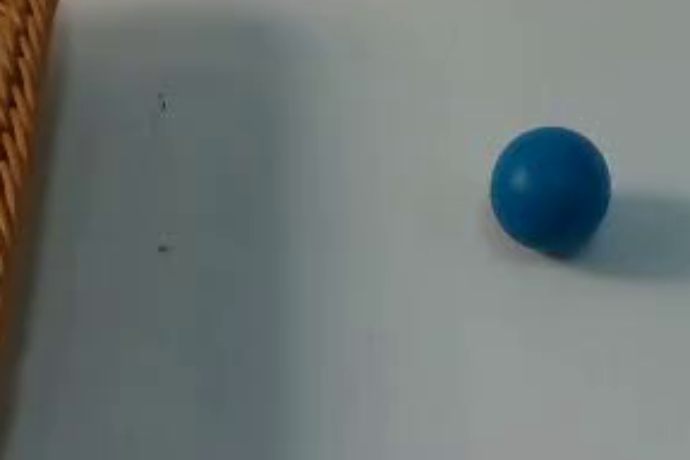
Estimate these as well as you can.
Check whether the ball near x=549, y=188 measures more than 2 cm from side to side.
Yes
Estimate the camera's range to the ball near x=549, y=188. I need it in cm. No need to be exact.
48 cm
